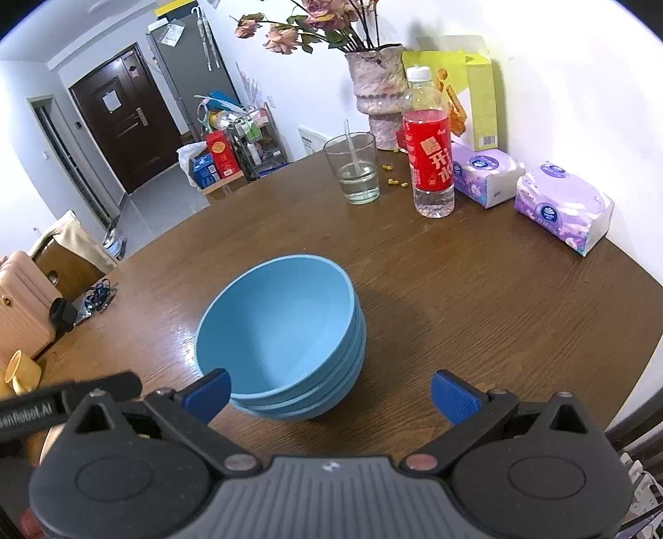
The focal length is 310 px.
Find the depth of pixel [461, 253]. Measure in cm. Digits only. 38.1
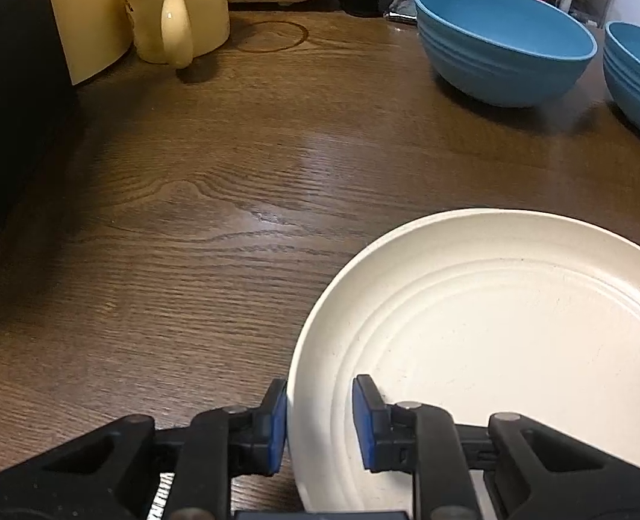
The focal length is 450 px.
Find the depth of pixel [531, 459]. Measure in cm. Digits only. 7.2
